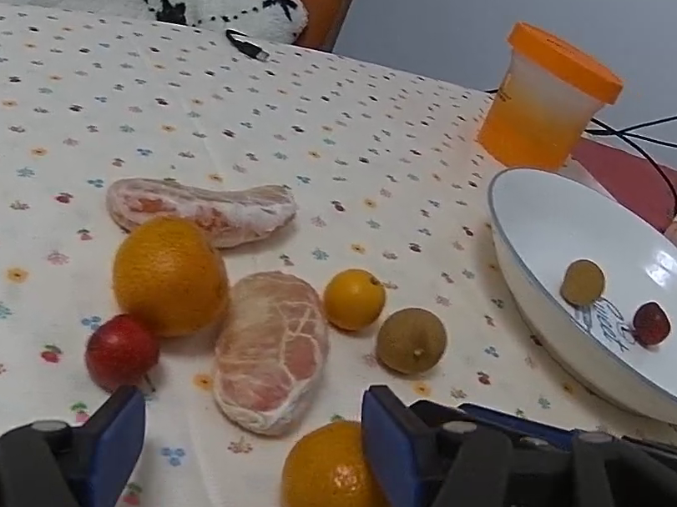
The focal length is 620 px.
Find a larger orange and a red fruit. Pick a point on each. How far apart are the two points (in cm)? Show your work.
Larger orange: at (172, 287), depth ≈ 19.5 cm
Red fruit: at (121, 348), depth ≈ 18.1 cm
Difference across the image ≈ 2.2 cm
Depth difference = 19.5 - 18.1 = 1.4 cm
Distance = √(difference across the image² + depth difference²) = √(2.2² + 1.4²) = 2.6 cm
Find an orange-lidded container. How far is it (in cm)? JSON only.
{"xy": [553, 87], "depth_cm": 42.0}
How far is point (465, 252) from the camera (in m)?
0.334
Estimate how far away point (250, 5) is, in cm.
78.5
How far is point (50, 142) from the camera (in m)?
0.289
